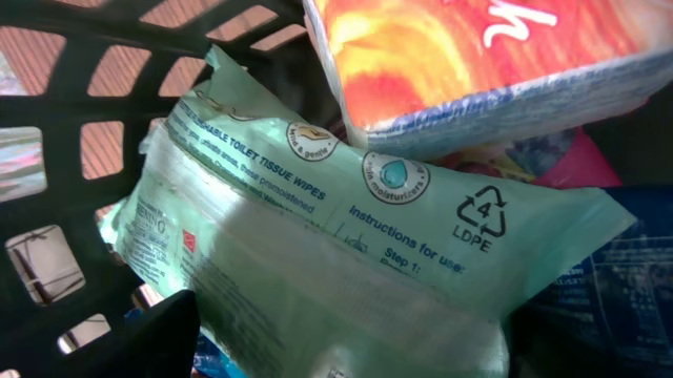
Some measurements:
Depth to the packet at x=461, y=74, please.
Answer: 0.072 meters
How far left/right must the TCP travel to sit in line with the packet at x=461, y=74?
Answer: 0.027 meters to the right
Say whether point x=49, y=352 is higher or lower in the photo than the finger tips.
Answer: lower
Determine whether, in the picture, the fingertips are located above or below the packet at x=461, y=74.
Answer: below
